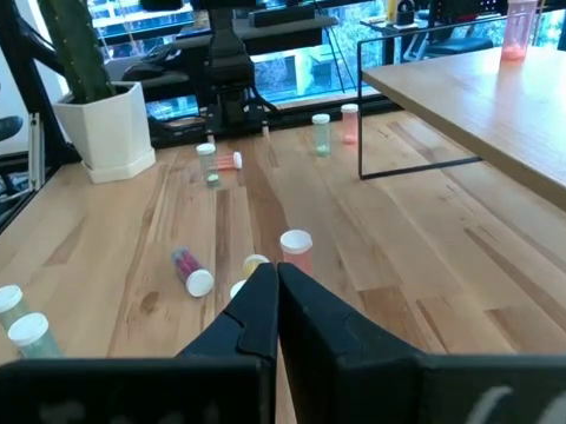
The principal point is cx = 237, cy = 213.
**What is the vector from the point where the gripper's fingertips close together to the pink bottle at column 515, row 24? Camera axes: x right, y up, z backward. Unit: metres.**
(0.268, 0.213, -0.281)

